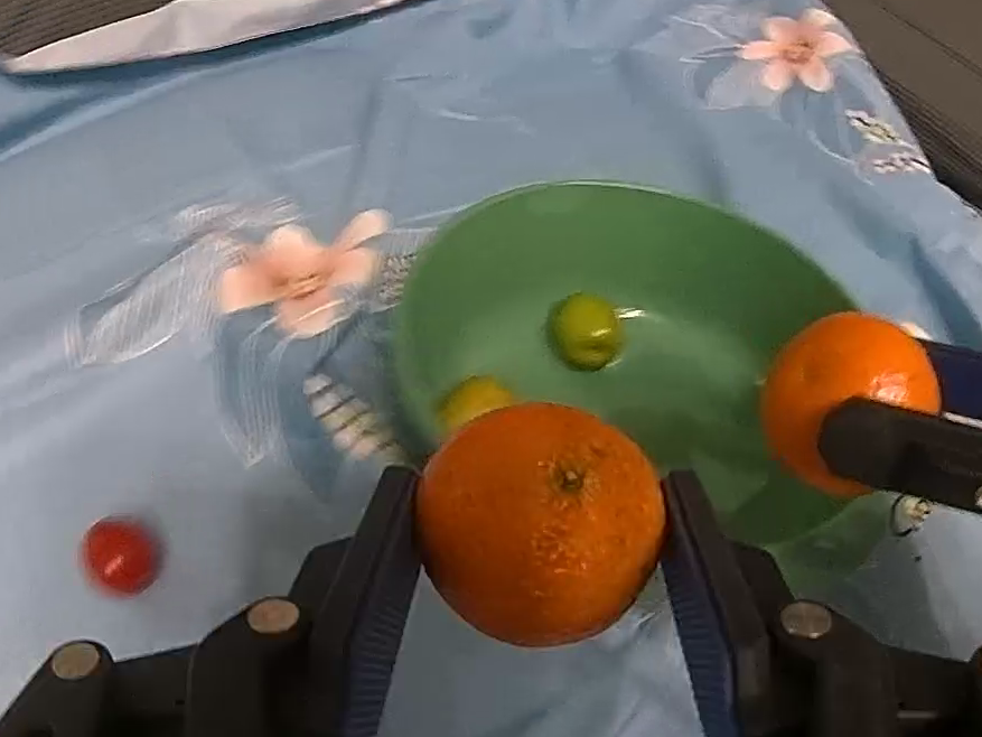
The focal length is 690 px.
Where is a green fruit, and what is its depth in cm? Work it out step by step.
Location: (585, 330)
Edge pixels: (546, 332), (624, 332)
Apparent size = 624 - 546 = 78 px
True size ≈ 3.8 cm
Depth = focal length · true size / apparent size = 690 · 3.8 / 78 = 33.6 cm
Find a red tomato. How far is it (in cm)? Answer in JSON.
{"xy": [118, 554], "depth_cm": 20.7}
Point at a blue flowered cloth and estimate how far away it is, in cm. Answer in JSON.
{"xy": [101, 278], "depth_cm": 32.0}
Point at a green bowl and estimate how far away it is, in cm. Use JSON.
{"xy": [661, 267], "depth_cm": 35.3}
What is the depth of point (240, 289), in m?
0.302
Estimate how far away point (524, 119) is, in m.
0.530
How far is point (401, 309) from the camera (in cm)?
24.8
